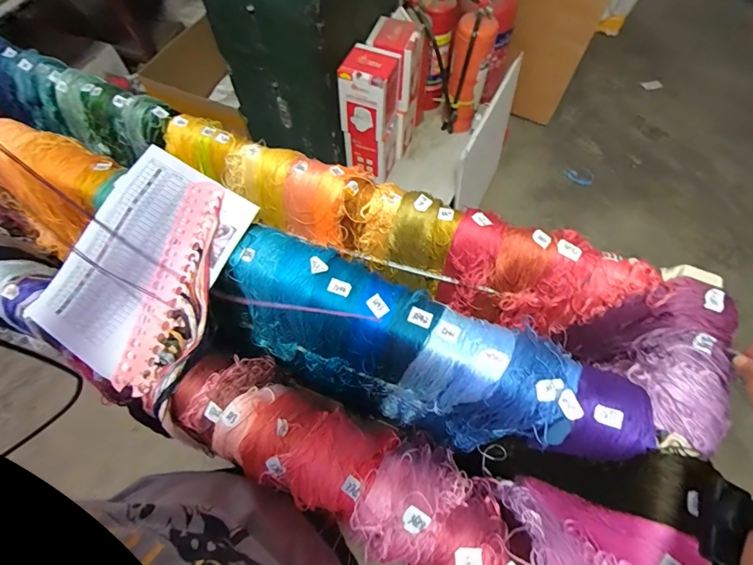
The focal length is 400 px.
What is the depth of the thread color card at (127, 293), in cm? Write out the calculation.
Edges: (213, 180), (84, 363)
Actual size ≈ 30.3 cm
Size in the image = √((213 - 84)² + (363 - 180)²) = 224 px
Depth = focal length · actual size / size in the image = 400 · 30.3 / 224 = 54.1 cm
